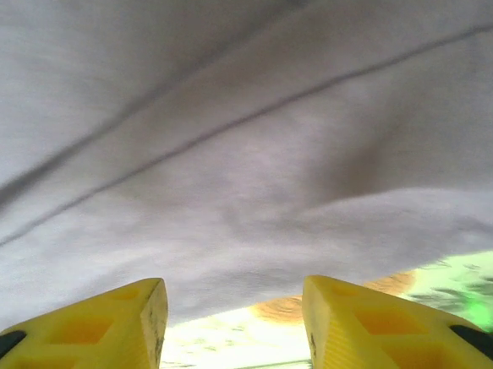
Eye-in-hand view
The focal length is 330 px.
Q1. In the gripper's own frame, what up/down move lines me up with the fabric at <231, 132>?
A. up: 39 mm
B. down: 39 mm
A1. A

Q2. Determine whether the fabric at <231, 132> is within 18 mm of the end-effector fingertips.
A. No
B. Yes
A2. A

